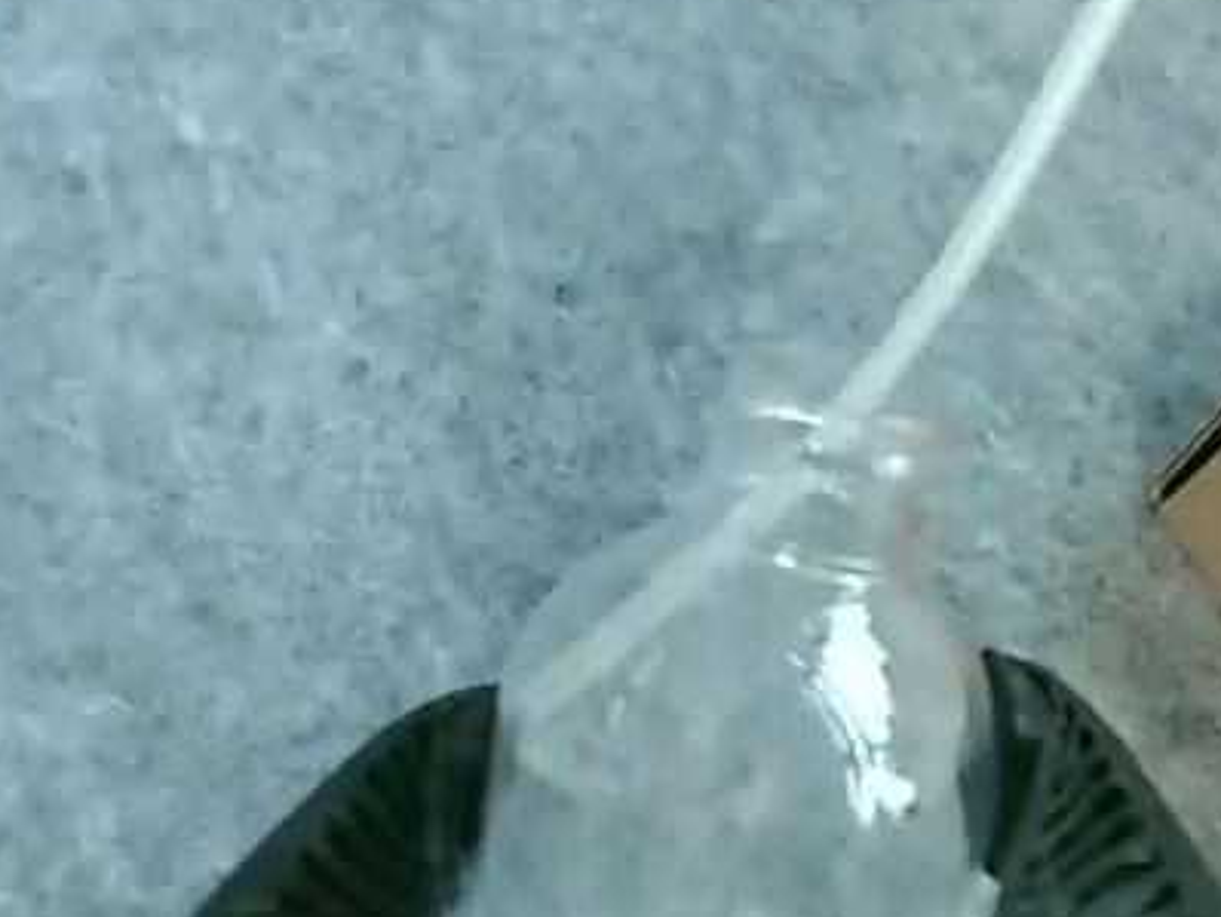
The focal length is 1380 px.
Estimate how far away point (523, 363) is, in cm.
21.7
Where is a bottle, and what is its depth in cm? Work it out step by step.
Location: (731, 860)
Endpoints: (498, 749), (992, 799)
Size in pixels = √((992 - 498)² + (799 - 749)²) = 497 px
True size ≈ 4.3 cm
Depth = focal length · true size / size in pixels = 1380 · 4.3 / 497 = 11.9 cm
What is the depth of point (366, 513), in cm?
20.2
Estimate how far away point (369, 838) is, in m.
0.10
